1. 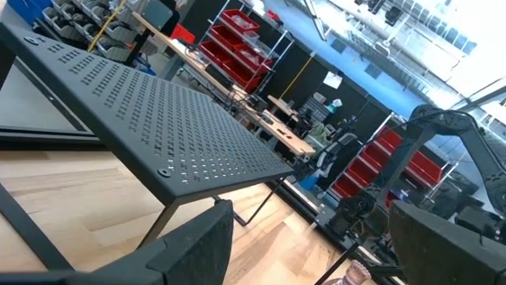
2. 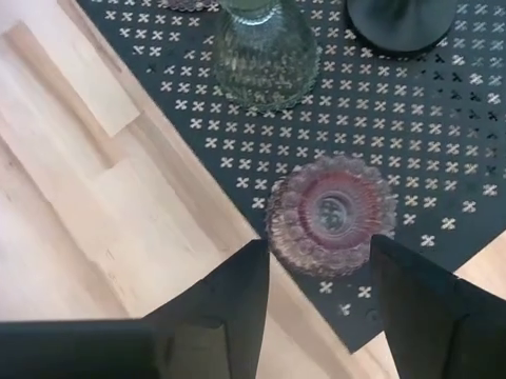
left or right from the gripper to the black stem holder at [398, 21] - right
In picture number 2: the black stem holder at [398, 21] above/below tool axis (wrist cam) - 80 millimeters up
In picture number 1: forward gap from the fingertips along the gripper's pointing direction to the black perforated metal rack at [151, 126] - 164 millimeters
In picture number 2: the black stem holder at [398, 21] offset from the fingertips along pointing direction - 133 millimeters
